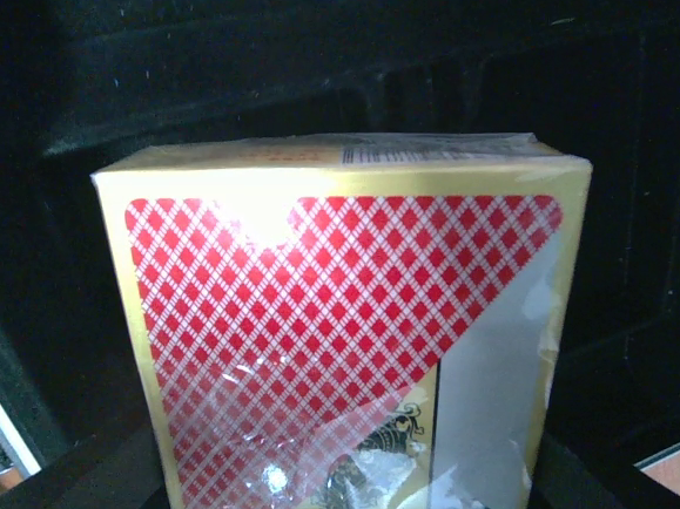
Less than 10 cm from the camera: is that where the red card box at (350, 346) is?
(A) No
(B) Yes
B
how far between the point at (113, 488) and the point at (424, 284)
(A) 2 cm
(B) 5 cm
B
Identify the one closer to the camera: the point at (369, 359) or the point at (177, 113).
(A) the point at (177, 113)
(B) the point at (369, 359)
B
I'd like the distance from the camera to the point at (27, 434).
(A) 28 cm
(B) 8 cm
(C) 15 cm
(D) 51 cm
B
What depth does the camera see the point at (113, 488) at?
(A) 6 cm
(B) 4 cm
A
